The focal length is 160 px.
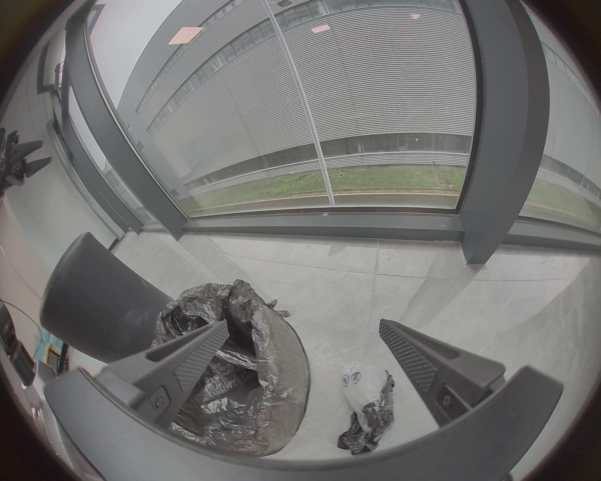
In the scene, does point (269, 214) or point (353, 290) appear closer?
point (353, 290)

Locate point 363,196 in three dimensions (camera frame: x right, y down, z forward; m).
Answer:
(0.187, -0.132, 0.446)

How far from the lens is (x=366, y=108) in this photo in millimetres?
271

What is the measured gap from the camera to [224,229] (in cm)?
72.4

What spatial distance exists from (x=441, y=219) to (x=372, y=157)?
0.257 metres

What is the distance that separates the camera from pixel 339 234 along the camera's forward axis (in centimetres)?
48.7

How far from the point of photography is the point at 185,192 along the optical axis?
73.5 cm

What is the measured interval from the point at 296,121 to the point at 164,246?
118.3cm

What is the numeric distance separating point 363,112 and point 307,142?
0.515 feet

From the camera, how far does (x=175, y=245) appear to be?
0.879m

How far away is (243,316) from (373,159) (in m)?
0.424

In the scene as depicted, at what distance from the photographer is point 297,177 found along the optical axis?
0.474m

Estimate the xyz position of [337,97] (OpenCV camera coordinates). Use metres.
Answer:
(0.082, -0.310, 0.271)

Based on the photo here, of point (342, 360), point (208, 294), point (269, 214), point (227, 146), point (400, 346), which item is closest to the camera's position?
point (400, 346)

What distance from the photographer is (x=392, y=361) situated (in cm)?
25.8

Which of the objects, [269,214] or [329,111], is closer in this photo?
[329,111]

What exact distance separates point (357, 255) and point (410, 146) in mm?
308

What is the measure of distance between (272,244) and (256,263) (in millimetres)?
90

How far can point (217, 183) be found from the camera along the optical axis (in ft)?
1.999

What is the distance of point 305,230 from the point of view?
1.755 feet

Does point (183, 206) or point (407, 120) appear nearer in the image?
point (407, 120)

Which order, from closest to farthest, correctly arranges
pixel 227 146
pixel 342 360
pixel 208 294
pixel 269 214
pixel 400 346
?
pixel 400 346
pixel 208 294
pixel 342 360
pixel 227 146
pixel 269 214

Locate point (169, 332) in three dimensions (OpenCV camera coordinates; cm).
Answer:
(-20.5, 14.3, 19.2)
